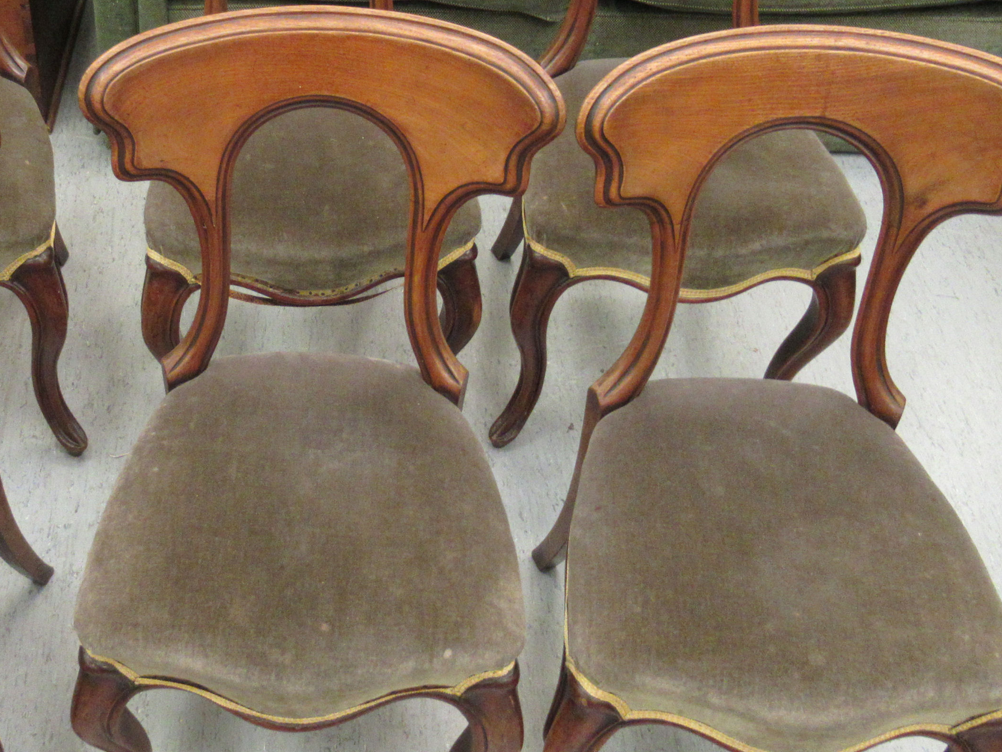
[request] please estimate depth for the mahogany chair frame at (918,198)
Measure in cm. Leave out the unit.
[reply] 150
